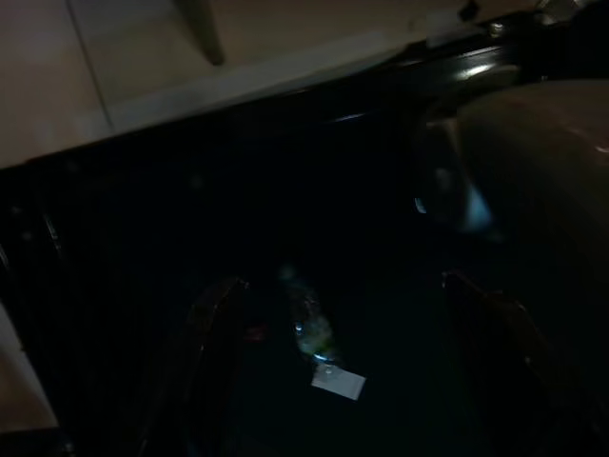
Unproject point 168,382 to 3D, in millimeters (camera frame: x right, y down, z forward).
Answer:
(-24, 27, 68)

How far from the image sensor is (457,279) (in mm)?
103

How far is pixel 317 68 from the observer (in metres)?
0.605

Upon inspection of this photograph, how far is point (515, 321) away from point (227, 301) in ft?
0.205

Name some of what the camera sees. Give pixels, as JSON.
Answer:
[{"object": "small bottle", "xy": [310, 328]}]

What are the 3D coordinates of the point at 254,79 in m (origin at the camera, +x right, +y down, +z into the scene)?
(-0.087, -0.242, 0.626)

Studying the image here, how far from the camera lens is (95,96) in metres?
0.703

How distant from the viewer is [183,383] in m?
0.068

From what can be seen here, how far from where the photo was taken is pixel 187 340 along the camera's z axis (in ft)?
0.248

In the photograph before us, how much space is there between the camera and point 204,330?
0.078 metres

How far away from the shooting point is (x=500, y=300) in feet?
0.278

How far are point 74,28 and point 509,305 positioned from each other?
2.738 ft

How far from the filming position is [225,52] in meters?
0.639
